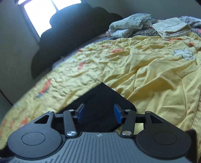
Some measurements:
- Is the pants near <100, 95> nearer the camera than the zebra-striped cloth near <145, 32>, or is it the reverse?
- The pants is closest.
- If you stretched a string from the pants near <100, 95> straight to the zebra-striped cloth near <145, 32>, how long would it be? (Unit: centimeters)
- About 58.2 cm apart.
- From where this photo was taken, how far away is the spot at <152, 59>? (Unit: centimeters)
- 22.7 cm.
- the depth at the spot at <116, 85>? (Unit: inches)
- I'd estimate 9.0 in.
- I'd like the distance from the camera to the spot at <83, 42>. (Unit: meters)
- 1.391 m or so.
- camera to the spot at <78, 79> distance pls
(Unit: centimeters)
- I'd estimate 33.9 cm.
